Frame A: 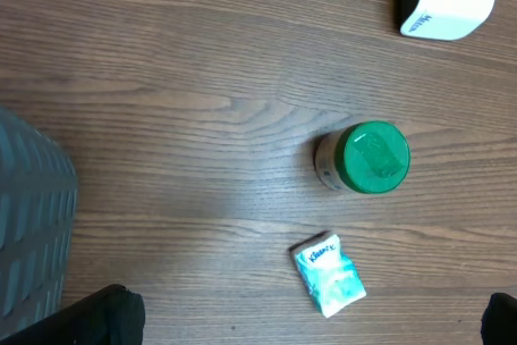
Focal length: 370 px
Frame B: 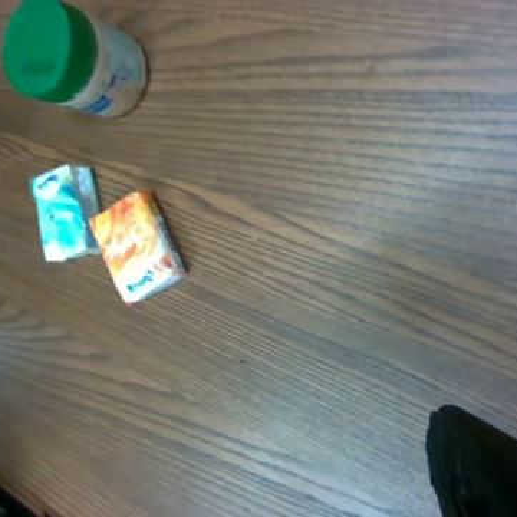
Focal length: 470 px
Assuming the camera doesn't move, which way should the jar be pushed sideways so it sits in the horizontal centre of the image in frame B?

right

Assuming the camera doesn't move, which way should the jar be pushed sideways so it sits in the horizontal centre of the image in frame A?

left

